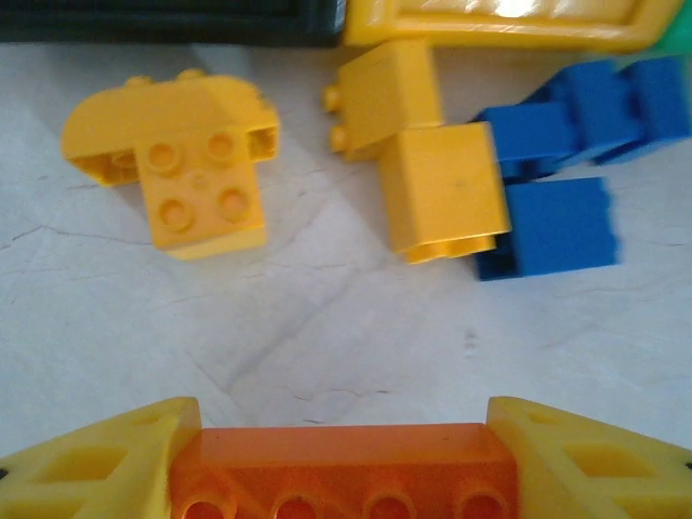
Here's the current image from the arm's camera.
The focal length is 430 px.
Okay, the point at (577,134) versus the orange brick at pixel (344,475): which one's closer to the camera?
The orange brick at pixel (344,475).
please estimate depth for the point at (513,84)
Around 183 millimeters.
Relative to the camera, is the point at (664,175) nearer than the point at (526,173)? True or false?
False.
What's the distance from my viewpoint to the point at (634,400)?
Around 177 millimeters.
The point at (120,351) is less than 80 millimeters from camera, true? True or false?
False.
